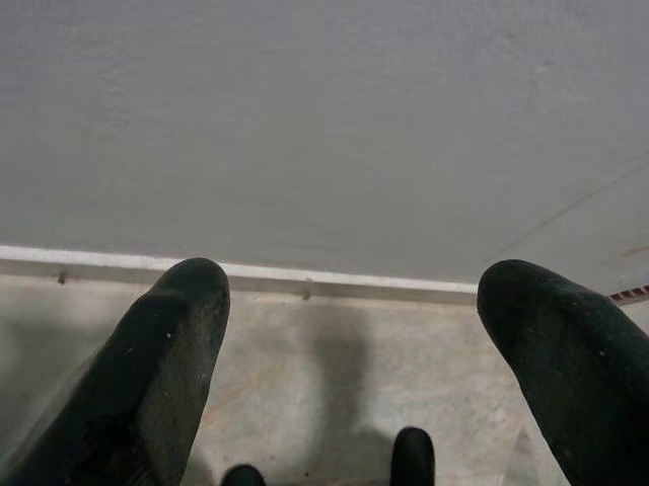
Along the camera's viewing axis, the tiled floor at (x=334, y=354) is 701 mm out.
When the point at (x=456, y=401) and the point at (x=47, y=56) are compared by camera distance, the farther is the point at (x=456, y=401).
Of the point at (x=379, y=446) and the point at (x=349, y=242), the camera is farther from the point at (x=379, y=446).
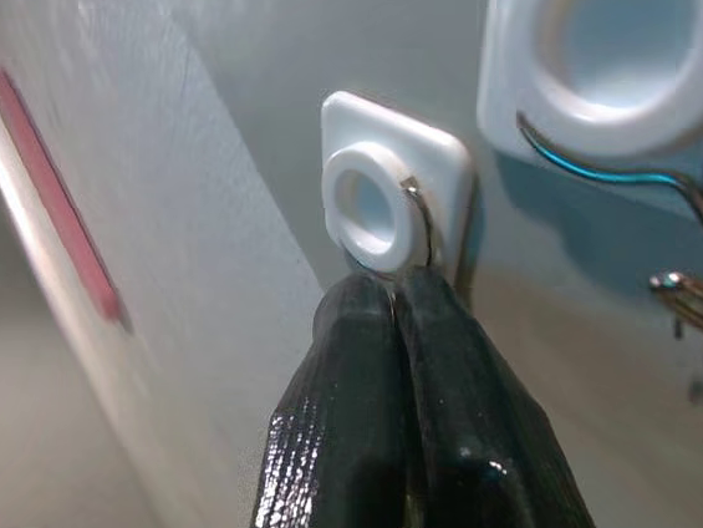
Along the camera's viewing axis, the point at (x=478, y=359) is 69 mm out.
When the point at (x=640, y=335) and the point at (x=336, y=99) are compared by camera distance, the farther is the point at (x=336, y=99).
Of the point at (x=378, y=402) and the point at (x=484, y=213), the camera is farther from the point at (x=484, y=213).
